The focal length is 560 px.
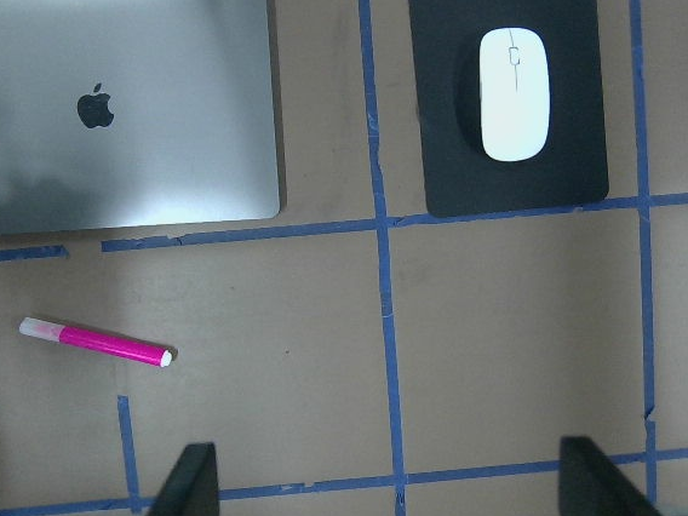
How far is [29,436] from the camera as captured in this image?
51.7 cm

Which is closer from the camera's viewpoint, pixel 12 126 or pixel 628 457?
pixel 12 126

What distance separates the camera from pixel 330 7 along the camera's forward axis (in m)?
0.48

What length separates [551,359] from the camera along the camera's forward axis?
51.9cm

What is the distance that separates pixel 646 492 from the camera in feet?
1.75

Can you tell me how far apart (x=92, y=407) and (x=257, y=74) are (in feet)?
1.10

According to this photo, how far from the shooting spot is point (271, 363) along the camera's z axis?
1.686ft

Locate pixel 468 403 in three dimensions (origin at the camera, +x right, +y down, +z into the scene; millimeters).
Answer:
(114, 135, 522)

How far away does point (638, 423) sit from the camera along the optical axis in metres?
0.53

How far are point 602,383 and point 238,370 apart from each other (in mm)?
336

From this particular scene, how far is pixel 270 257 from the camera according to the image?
504mm

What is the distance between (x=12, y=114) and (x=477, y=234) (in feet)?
1.37

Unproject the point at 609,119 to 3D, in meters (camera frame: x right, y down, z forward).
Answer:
(0.236, -0.123, 0.499)

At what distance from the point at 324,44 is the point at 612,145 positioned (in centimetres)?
27.1

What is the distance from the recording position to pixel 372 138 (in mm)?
496

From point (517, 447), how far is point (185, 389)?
0.31 meters

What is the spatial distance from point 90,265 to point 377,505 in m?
0.34

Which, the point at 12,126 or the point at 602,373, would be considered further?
the point at 602,373

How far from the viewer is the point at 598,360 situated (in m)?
0.52

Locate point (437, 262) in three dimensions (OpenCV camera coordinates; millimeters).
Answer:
(85, 4, 508)
